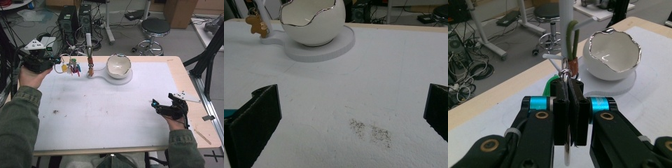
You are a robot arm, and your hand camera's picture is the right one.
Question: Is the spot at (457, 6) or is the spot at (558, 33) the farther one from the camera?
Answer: spot at (457, 6)

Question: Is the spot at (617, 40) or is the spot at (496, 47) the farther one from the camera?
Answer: spot at (496, 47)

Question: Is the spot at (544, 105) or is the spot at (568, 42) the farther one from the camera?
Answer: spot at (568, 42)

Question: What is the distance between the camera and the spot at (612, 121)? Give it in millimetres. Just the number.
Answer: 70

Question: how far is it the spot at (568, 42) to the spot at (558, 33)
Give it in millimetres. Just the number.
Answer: 1441

